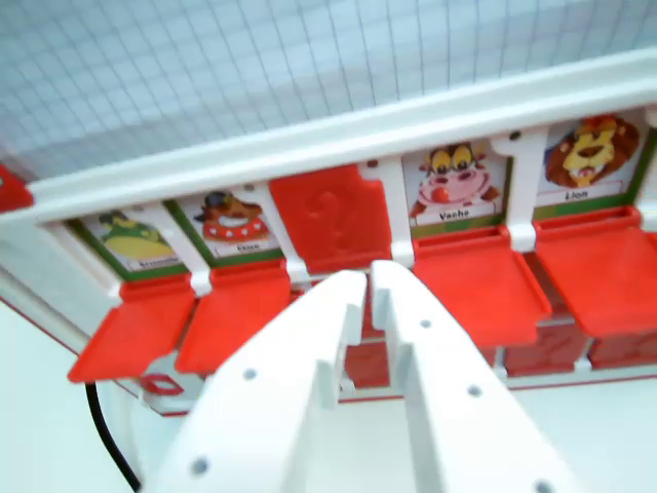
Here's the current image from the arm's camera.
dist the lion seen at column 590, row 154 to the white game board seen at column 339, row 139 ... 0.060 m
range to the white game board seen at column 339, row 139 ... 0.076 m
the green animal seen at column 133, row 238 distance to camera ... 0.107 m
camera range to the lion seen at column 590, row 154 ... 0.085 m
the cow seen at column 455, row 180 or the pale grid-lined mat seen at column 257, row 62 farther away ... the cow
